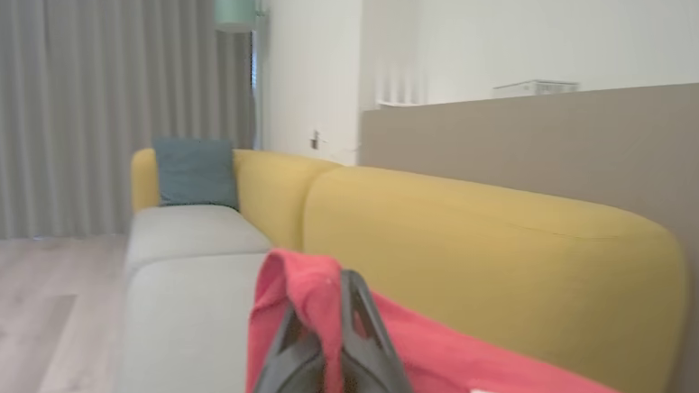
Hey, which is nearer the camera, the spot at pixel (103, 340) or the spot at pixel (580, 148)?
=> the spot at pixel (580, 148)
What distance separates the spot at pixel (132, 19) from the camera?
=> about 3.26 meters
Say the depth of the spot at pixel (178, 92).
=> about 3.43 meters
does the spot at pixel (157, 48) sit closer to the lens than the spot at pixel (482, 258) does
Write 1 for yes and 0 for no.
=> 0
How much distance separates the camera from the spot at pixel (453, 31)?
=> about 1.79 meters
